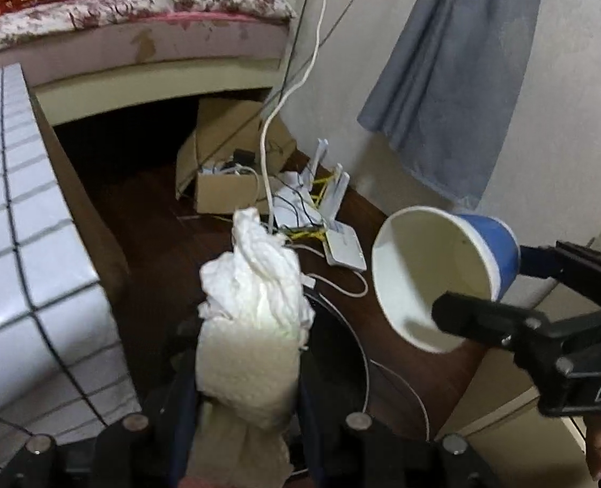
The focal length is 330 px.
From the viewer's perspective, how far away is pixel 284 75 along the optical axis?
3.017ft

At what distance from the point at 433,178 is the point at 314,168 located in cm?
45.0

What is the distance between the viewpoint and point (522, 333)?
0.329 ft

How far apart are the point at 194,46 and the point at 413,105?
1.623ft

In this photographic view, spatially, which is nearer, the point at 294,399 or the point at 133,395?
the point at 294,399

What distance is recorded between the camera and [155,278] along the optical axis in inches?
25.05

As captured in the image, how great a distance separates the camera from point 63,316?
101mm

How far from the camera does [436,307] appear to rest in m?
0.133

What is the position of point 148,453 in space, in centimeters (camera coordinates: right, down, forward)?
(-3.3, 4.8, 5.8)

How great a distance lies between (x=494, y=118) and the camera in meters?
0.467

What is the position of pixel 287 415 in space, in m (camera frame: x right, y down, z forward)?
(-0.003, 0.054, 0.094)

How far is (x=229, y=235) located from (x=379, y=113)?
1.464 feet

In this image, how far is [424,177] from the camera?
1.913 feet

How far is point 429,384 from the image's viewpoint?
25.02 inches

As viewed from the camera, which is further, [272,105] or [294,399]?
[272,105]

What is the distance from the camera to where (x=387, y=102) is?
0.603 meters

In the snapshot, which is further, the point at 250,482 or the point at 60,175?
the point at 60,175

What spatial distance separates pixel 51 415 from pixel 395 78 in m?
0.690

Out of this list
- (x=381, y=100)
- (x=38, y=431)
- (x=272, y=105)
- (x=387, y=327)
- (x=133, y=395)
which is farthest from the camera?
(x=272, y=105)

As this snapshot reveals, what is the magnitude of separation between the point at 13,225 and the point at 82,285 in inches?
2.32

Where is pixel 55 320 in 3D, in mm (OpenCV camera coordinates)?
(-93, 28, 98)

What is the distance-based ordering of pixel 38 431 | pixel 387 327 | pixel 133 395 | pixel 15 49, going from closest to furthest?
pixel 38 431 < pixel 133 395 < pixel 15 49 < pixel 387 327
